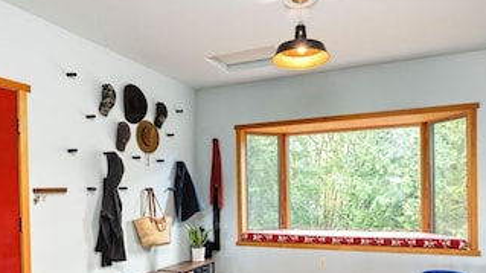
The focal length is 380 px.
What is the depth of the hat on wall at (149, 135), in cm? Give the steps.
Edge pixels: (147, 120), (147, 154)
True size ≈ 37.9 cm
Size in pixels = 154 - 120 = 34 px
Depth = focal length * true size / size in pixels = 380 * 37.9 / 34 = 423.6 cm
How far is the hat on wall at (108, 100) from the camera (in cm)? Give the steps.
Edge pixels: (110, 83), (104, 116)
True size ≈ 31.7 cm
Size in pixels = sqrt((110 - 104)^2 + (116 - 83)^2) = 34 px
Depth = focal length * true size / size in pixels = 380 * 31.7 / 34 = 354.3 cm
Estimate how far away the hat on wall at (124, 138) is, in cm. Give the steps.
Edge pixels: (123, 121), (121, 152)
True size ≈ 31.4 cm
Size in pixels = sqrt((123 - 121)^2 + (152 - 121)^2) = 31 px
Depth = focal length * true size / size in pixels = 380 * 31.4 / 31 = 384.9 cm
